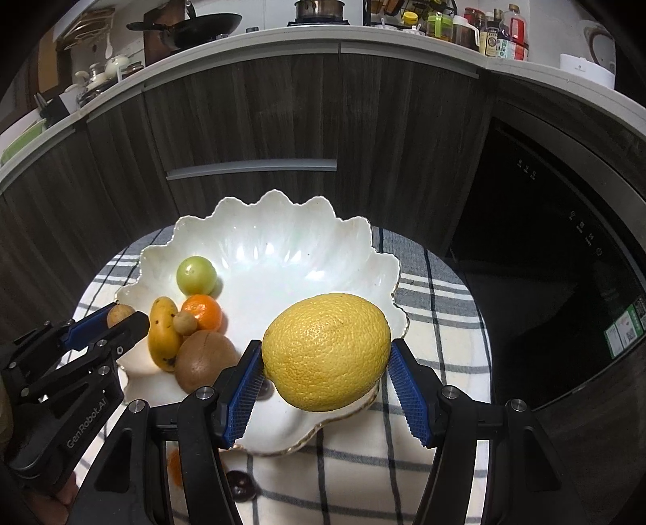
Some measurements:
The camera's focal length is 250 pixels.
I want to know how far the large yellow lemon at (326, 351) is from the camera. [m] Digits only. 0.094
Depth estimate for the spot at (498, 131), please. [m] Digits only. 0.419
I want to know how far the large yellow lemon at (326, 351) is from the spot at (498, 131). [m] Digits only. 0.655
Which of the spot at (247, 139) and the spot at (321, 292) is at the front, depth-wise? spot at (321, 292)
